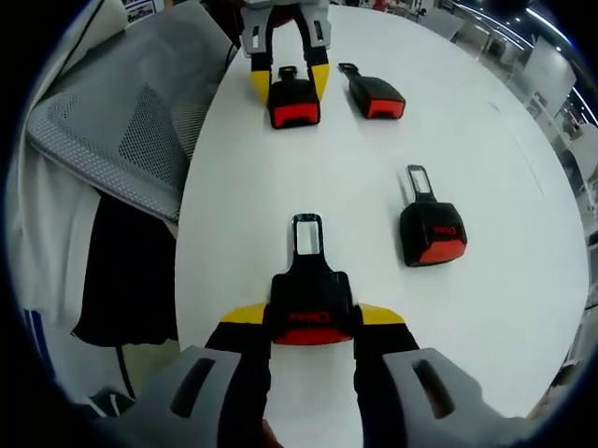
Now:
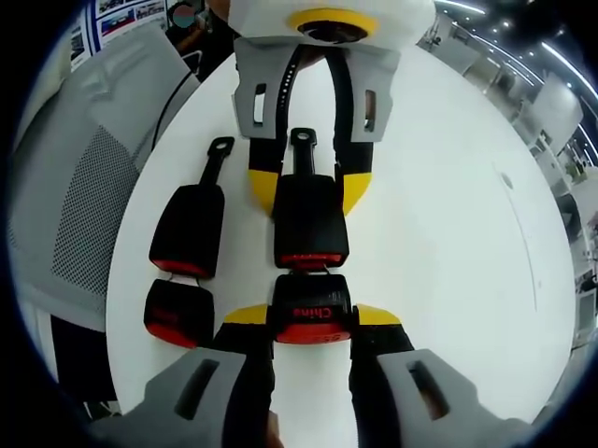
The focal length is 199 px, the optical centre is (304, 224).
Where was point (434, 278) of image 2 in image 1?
[451, 144]
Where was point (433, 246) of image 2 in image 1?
[444, 128]
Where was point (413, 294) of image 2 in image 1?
[441, 148]
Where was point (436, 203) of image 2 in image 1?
[439, 109]
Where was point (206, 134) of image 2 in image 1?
hidden
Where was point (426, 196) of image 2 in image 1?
[431, 105]
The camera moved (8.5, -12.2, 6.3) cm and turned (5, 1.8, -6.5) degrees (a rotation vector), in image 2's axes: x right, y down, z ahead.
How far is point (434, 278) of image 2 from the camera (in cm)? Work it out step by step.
In image 1: (451, 144)
Lens distortion: too large to triangulate
Estimated depth: about 15.5 cm
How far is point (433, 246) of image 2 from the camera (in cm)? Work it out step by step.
In image 1: (444, 128)
Lens distortion: too large to triangulate
Estimated depth: about 17.0 cm
